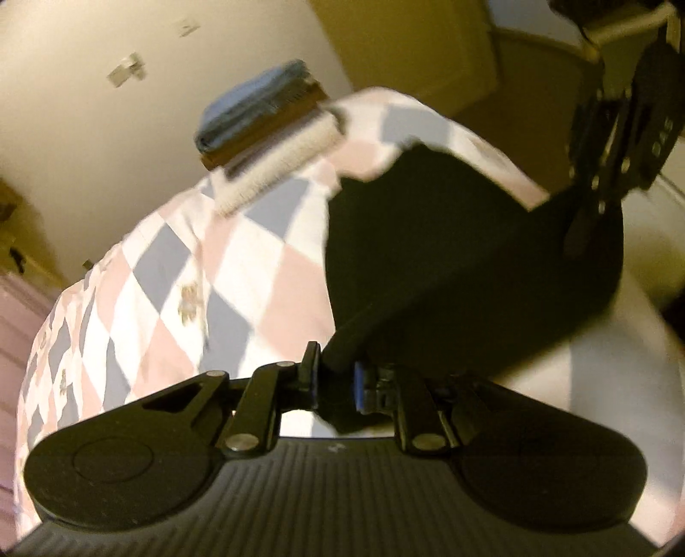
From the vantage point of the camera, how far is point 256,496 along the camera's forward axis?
0.144 feet

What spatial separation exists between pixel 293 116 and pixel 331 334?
0.41 metres

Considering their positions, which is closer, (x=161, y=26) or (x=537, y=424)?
(x=537, y=424)

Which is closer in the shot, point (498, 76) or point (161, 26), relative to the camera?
point (161, 26)

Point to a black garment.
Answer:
(463, 266)

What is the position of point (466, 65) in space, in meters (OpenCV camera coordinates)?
(0.675, -1.054, 1.292)

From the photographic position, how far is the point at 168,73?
1139 mm

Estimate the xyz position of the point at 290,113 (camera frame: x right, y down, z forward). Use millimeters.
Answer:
(-80, -286, 528)

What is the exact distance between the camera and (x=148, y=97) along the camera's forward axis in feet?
3.88

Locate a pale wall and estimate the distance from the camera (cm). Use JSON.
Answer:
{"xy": [86, 129], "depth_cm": 113.8}

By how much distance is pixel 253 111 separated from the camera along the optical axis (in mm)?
500

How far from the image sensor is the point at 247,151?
21.55 inches

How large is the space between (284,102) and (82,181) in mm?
1538

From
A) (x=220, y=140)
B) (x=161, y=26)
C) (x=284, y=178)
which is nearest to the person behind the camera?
(x=220, y=140)

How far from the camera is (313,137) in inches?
22.13

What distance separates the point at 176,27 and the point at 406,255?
1505 mm

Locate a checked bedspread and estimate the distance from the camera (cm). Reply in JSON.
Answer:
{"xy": [180, 274], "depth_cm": 54.4}

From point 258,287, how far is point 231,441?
395mm

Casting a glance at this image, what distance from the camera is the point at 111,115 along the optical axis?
3.787ft

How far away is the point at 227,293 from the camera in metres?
0.46
